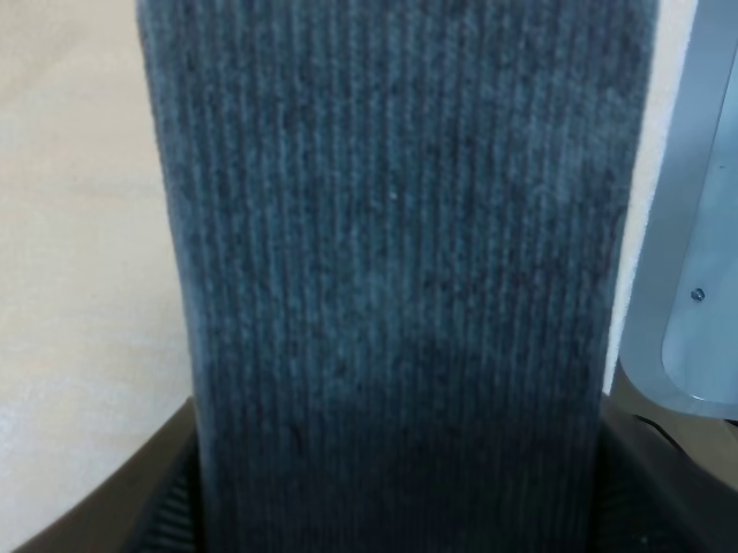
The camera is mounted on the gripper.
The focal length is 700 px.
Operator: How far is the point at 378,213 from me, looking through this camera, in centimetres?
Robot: 8.8 cm
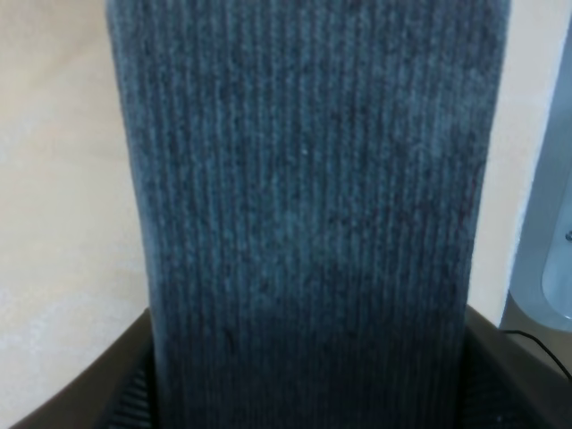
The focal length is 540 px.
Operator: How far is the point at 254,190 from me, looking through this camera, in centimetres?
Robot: 8.9 cm
